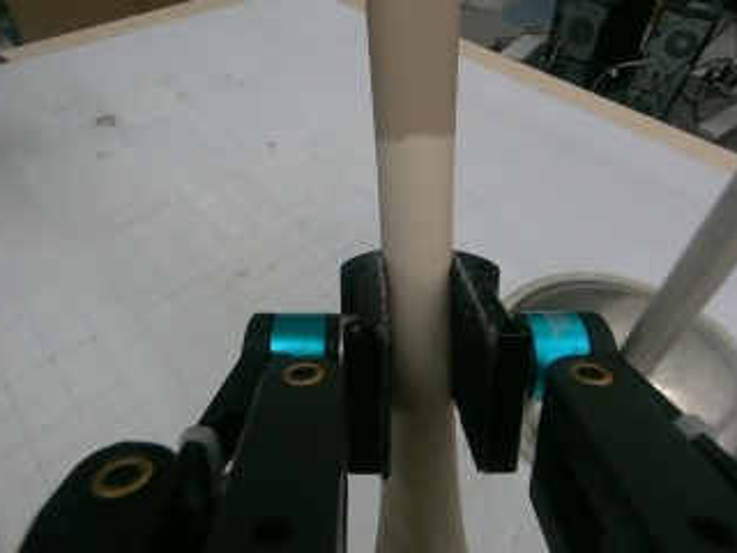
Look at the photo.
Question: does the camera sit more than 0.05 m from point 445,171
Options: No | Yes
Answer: Yes

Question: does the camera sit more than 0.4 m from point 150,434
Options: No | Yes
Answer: No

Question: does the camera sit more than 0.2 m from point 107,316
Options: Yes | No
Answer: Yes

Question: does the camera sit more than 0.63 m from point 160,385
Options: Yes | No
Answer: No

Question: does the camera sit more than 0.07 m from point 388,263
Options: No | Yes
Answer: Yes

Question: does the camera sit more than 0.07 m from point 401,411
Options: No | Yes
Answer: Yes

